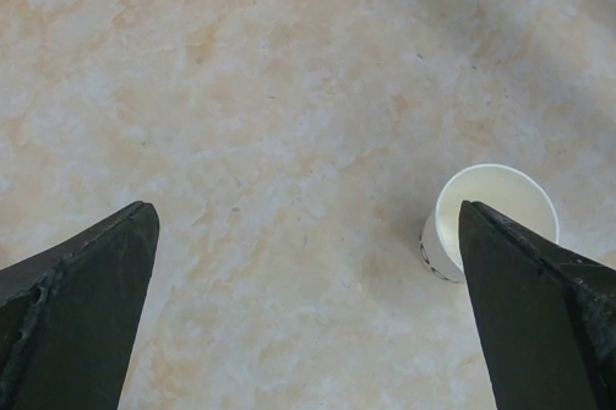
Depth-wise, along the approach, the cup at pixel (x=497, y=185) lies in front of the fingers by 6.2 inches.
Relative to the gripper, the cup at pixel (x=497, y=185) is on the right.
